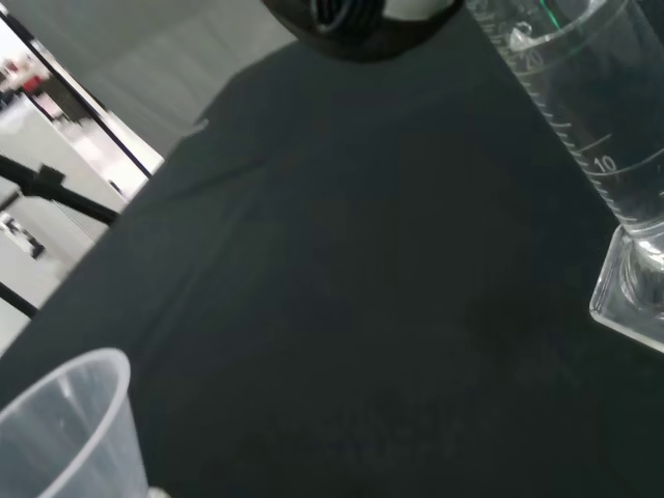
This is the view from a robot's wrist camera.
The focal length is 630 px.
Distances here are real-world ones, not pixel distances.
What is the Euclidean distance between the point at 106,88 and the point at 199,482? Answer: Around 195.3 centimeters
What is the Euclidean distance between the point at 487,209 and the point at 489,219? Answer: Around 1.0 centimeters
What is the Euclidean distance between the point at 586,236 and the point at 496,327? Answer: Around 6.0 centimeters
